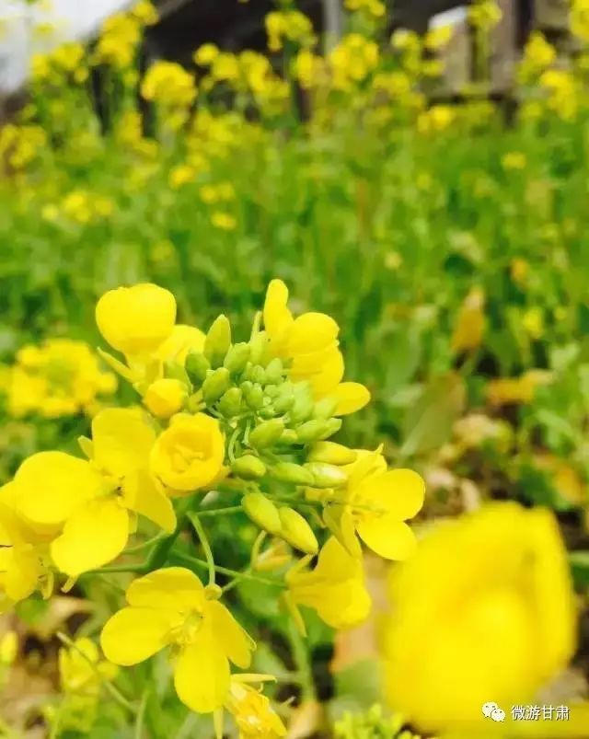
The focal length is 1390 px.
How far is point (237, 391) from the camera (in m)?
0.149
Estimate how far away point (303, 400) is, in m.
0.150
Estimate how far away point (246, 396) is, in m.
0.150
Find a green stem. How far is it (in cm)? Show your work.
Position in the image: (225, 571)
Opposite edges: (173, 556), (283, 586)
Span in the image = √((283 − 173)² + (586 − 556)²) = 114 px
Real span ≈ 1.3 cm
Depth = focal length × real span / span in the image = 1390 × 1.3 / 114 = 15.9 cm
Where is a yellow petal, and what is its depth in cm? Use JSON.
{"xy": [202, 674], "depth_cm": 14.1}
